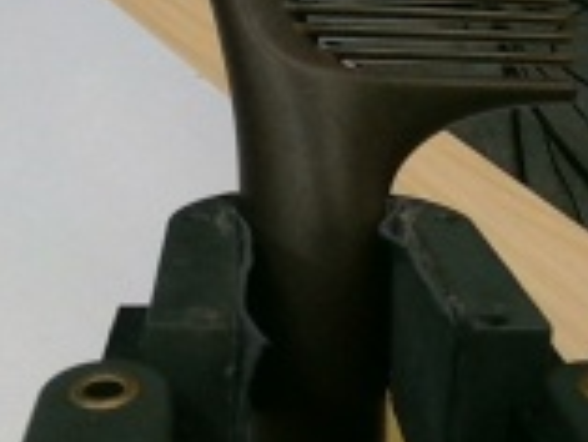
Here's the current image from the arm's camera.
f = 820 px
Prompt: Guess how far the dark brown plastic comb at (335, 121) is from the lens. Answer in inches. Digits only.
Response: 3.9

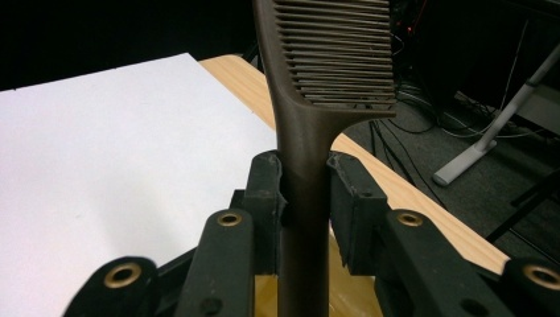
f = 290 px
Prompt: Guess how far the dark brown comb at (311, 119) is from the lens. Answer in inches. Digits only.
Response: 3.8

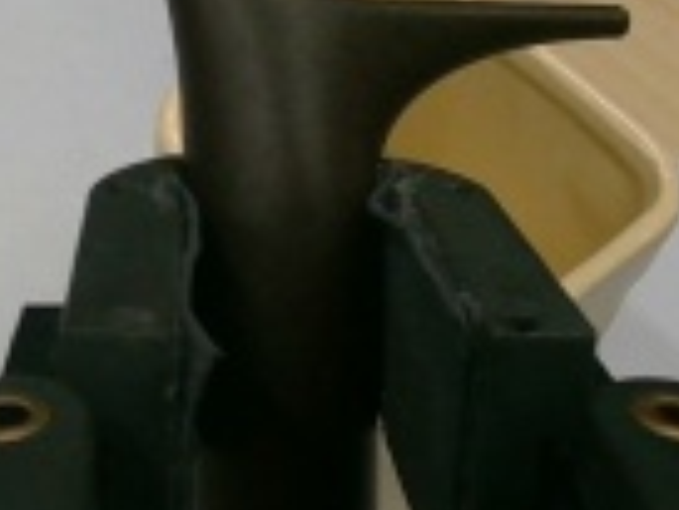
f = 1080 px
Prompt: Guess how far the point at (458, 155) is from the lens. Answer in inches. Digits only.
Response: 10.1

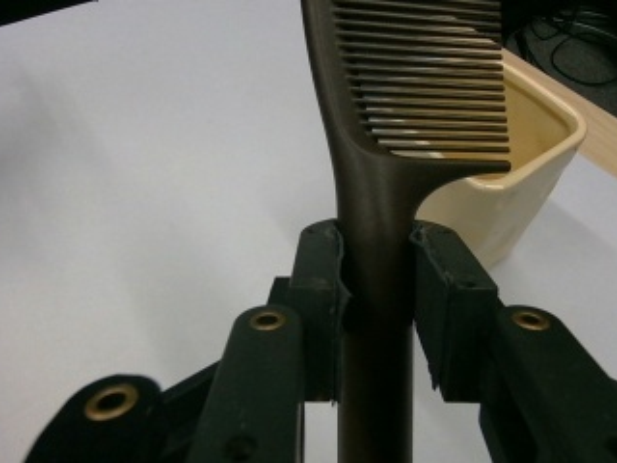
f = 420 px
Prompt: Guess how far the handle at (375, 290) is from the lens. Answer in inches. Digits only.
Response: 3.7

